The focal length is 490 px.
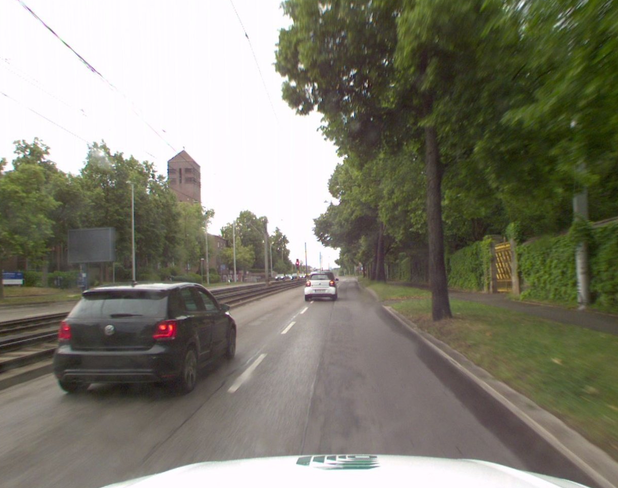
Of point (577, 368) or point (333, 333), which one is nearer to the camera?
point (577, 368)

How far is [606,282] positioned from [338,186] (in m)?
29.6

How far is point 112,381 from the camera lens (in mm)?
5166

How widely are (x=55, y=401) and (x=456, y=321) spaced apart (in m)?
8.16

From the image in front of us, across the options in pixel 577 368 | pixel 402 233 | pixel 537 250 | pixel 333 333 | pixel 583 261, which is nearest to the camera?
pixel 577 368

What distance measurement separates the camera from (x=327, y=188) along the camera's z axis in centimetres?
4701

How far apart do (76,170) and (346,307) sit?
41.0 meters

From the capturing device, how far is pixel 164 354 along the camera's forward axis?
5504mm

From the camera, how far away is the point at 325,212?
164 feet

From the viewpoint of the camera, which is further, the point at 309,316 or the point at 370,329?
the point at 309,316

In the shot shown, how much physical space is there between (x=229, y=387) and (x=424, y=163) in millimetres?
8210

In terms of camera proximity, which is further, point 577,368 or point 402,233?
point 402,233

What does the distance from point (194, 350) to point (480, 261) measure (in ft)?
70.1

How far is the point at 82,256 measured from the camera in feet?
135

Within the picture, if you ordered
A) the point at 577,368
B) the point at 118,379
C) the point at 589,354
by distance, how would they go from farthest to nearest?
the point at 589,354 → the point at 577,368 → the point at 118,379

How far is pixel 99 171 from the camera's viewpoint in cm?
5046

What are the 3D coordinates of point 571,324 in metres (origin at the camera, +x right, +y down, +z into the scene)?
(5.95, 1.80, 10.82)

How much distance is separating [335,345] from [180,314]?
195 inches

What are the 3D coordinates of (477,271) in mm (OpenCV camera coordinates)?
(9074, 1479, 26019)

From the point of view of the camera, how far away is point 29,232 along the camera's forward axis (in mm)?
32577

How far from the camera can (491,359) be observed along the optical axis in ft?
22.9

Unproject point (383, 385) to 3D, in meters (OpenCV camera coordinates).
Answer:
(1.01, 1.86, 6.46)

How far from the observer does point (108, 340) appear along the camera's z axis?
522 cm
